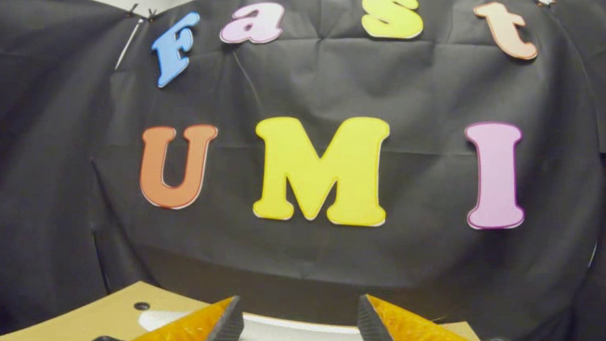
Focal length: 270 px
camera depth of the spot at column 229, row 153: 72.7 cm
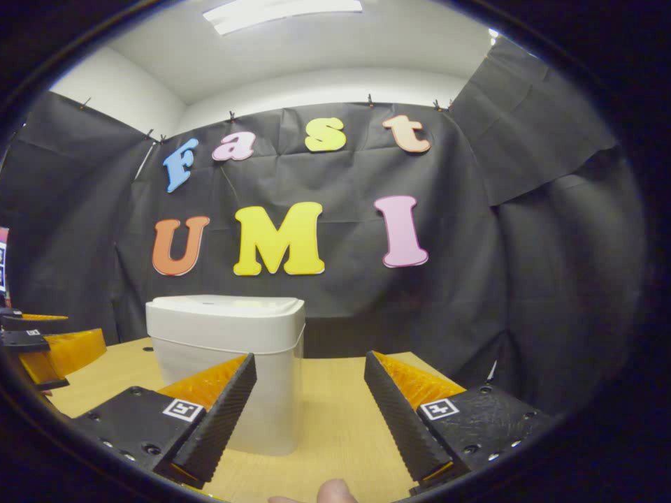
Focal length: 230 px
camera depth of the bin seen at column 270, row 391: 19.0 cm
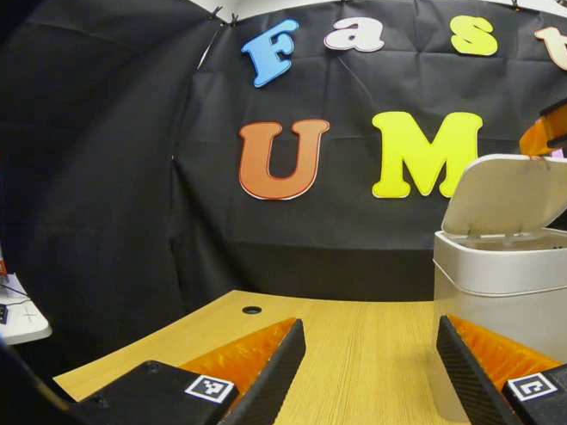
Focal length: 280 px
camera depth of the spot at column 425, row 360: 38.3 cm
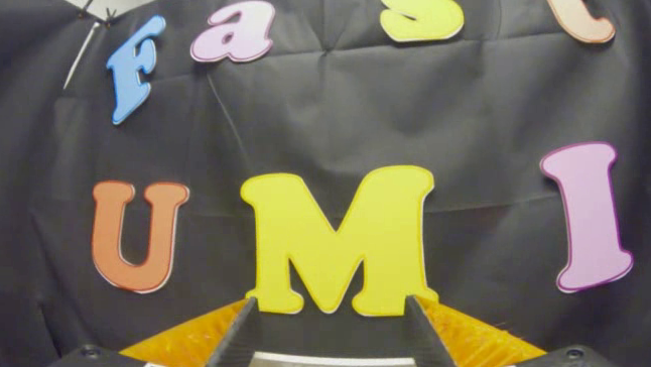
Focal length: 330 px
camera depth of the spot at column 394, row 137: 55.6 cm
